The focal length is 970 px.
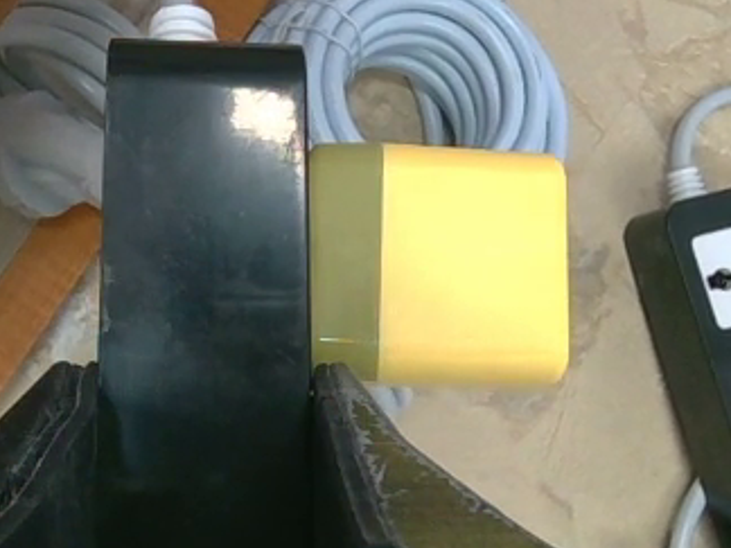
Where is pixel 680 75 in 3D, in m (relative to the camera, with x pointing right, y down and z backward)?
(0.126, -0.081, -0.404)

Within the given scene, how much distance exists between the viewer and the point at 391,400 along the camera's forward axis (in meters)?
0.34

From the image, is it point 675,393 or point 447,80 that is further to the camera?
point 675,393

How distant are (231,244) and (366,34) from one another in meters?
0.19

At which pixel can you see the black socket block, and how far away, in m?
(206, 190), 0.135 m

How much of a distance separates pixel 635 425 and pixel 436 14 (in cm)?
17.4

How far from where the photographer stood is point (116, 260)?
0.13 metres

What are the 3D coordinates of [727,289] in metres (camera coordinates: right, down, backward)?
(0.127, 0.005, -0.359)

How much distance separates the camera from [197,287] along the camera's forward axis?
0.13 meters

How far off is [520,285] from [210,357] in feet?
0.19

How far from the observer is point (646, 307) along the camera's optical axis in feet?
1.27

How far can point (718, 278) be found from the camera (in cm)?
35.9

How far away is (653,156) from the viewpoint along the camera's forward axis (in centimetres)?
39.6

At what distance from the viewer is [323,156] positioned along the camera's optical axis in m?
0.17

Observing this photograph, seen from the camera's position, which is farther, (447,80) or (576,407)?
(576,407)

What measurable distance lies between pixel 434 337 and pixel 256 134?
0.05 m

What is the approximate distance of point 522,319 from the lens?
0.541 ft

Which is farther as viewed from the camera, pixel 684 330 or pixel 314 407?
pixel 684 330
